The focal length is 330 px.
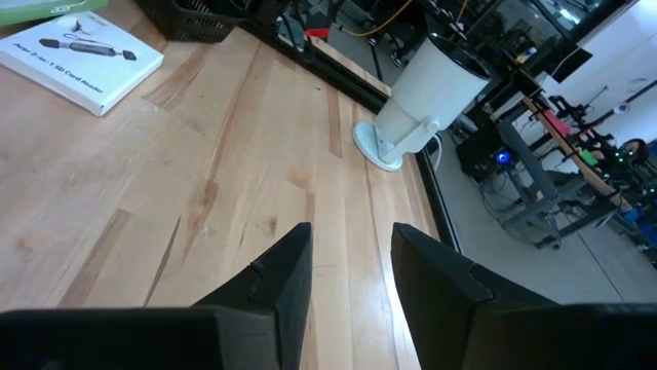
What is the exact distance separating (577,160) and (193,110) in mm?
3374

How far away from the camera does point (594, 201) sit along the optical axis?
2.922 m

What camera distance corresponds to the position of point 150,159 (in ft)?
0.959

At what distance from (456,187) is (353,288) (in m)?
2.878

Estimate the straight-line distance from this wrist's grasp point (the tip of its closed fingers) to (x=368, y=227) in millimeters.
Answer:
316

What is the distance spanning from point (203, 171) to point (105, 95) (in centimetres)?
10.4

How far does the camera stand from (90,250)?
0.222 meters

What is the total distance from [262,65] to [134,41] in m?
0.194

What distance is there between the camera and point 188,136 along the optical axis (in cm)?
33.6

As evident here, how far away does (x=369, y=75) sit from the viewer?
0.748 m

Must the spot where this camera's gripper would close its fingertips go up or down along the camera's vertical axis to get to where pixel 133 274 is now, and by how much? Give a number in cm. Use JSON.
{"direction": "down", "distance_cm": 4.5}

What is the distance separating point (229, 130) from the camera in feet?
1.241

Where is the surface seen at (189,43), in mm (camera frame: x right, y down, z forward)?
(-181, -182, 434)

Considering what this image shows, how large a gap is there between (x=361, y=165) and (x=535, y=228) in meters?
3.482

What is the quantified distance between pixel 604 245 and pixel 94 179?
5.352 metres

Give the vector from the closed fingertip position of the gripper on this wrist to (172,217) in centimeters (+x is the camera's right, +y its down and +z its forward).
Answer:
(-13.6, 1.0, 16.2)

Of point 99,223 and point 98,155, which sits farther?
point 98,155

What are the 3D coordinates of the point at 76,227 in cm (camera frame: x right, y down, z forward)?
(-17.0, 3.0, 22.4)

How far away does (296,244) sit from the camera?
0.286 feet

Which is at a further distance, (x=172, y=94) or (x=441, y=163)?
(x=441, y=163)

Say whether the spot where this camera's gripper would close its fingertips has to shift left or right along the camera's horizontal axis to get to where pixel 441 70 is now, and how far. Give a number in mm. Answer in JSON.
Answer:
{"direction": "right", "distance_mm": 140}

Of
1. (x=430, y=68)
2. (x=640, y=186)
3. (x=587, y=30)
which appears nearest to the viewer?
(x=430, y=68)

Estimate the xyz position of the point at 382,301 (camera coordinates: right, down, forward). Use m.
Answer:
(0.059, 0.127, 0.356)

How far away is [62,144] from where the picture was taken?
9.98 inches

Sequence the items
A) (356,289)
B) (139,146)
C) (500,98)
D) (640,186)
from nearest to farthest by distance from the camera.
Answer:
(139,146) < (356,289) < (640,186) < (500,98)

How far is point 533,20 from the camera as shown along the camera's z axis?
4.474m

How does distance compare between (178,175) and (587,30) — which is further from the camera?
(587,30)
